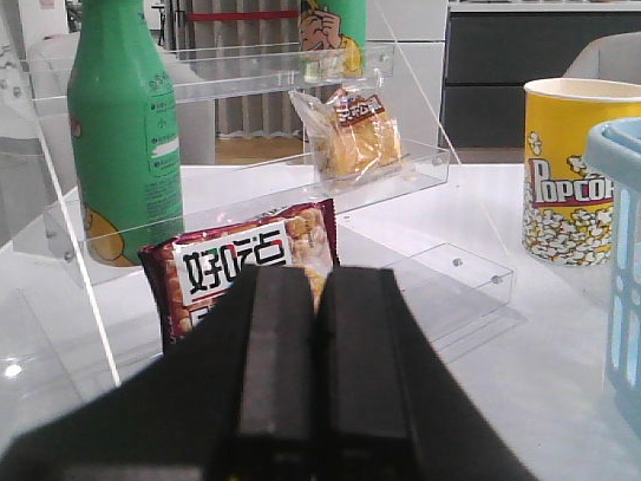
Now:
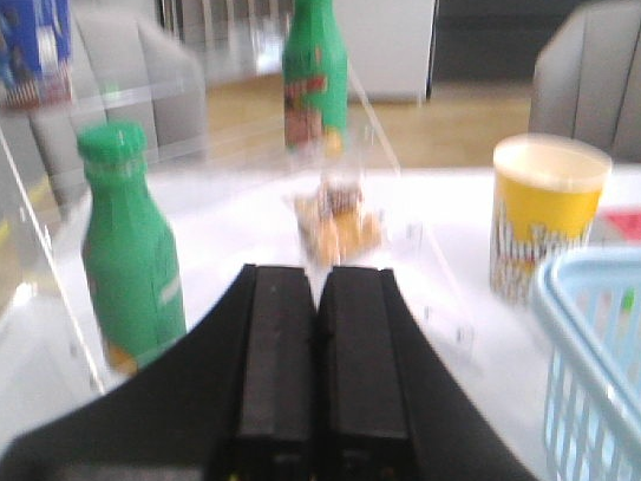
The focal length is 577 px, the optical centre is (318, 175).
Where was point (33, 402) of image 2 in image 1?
[2, 335]
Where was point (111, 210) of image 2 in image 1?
[100, 31]
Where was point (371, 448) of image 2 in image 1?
on the gripper
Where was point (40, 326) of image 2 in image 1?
[20, 272]
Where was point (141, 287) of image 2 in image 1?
[130, 132]
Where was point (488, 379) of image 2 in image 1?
[531, 322]
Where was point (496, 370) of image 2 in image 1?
[540, 314]
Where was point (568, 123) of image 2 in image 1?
hidden
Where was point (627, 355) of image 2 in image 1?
out of view
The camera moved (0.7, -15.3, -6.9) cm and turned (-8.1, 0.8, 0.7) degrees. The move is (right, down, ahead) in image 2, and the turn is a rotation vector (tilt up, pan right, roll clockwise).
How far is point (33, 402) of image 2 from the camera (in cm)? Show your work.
Same point in image 1: (2, 335)
Lens distortion: small
Without the rotation = (2, 335) rotated by (8.1, -0.8, -0.7) degrees = (2, 255)
Parallax in y = 255 - 402 = -147 px
Pixels from centre = 255 - 175 = 80 px
Depth = (focal length × move down - pixels from centre × move ahead) / parallax = (577 × (-15.3) - 80 × (-6.9)) / (-147) = (-8828.1 - (-552)) / (-147) = -8276.1 / (-147) = 56.3 cm
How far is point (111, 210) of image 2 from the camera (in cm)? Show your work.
Same point in image 1: (100, 31)
Lens distortion: small
Without the rotation = (100, 31) rotated by (8.1, -0.8, -0.7) degrees = (78, -58)
Parallax in y = -58 - 210 = -268 px
Pixels from centre = -58 - 175 = -233 px
Depth = (focal length × move down - pixels from centre × move ahead) / parallax = (577 × (-15.3) - (-233) × (-6.9)) / (-268) = (-8828.1 - 1607.7) / (-268) = -10435.8 / (-268) = 38.9 cm
